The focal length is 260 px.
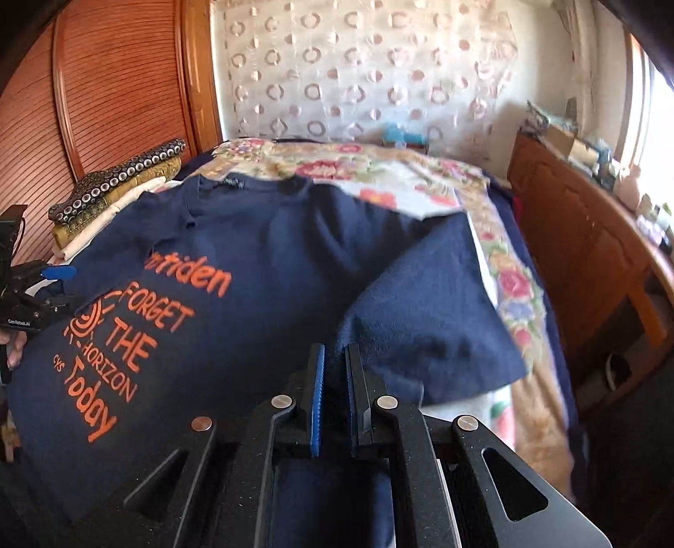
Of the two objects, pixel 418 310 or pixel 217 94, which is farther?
pixel 217 94

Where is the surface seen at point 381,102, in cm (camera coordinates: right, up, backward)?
(33.2, 131.2, -146.9)

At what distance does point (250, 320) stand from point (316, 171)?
892mm

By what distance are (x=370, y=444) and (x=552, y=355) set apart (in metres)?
0.549

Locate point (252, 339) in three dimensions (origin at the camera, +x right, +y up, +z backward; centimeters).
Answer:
(-5.4, -3.3, -16.5)

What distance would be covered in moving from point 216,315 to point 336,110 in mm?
1919

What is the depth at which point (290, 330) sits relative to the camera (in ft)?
0.559

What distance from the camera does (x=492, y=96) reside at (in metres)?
1.165

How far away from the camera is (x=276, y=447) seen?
63 millimetres

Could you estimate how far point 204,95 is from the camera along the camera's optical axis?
146.9 cm

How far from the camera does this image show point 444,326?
149 mm

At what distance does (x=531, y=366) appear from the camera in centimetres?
37.4

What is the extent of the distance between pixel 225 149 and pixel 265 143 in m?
0.215

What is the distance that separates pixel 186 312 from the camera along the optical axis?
17.7 centimetres

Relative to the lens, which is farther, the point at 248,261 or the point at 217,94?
the point at 217,94

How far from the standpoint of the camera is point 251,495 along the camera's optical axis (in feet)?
0.136

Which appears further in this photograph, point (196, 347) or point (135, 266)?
point (135, 266)
